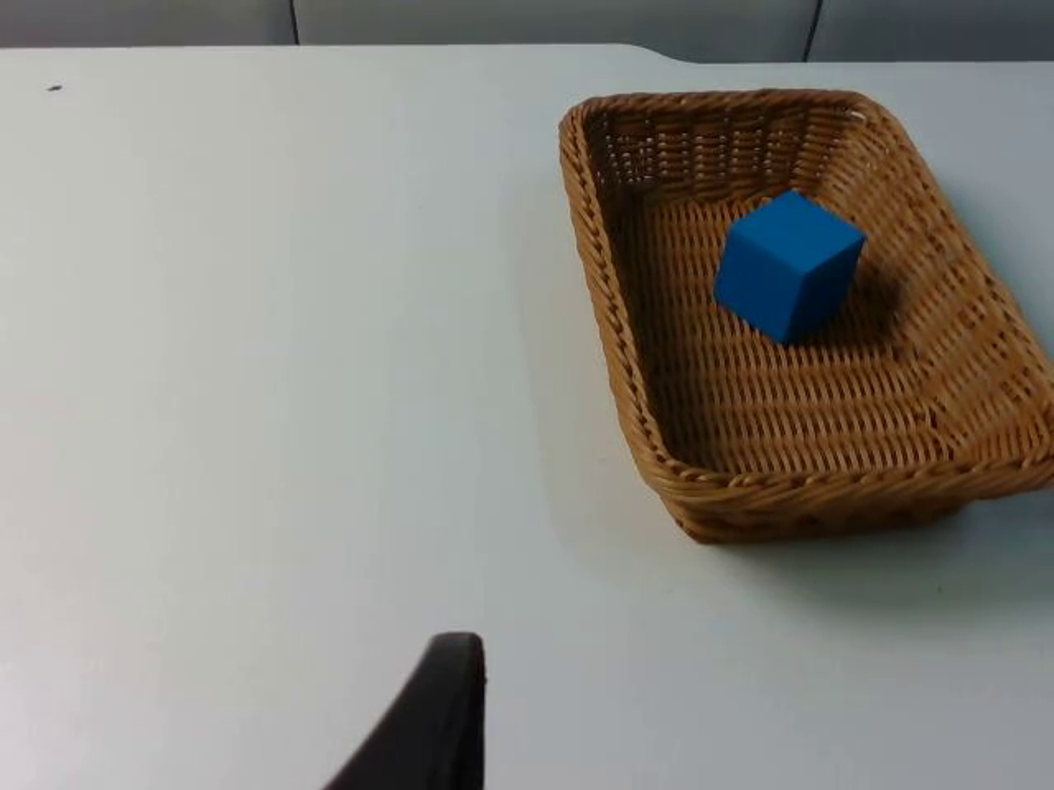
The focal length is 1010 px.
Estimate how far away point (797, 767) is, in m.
0.408
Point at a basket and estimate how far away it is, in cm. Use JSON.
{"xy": [909, 412], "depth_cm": 52.2}
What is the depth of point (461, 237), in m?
0.617
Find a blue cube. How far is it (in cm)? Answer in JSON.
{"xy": [788, 262], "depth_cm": 51.3}
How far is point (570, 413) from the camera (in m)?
0.526
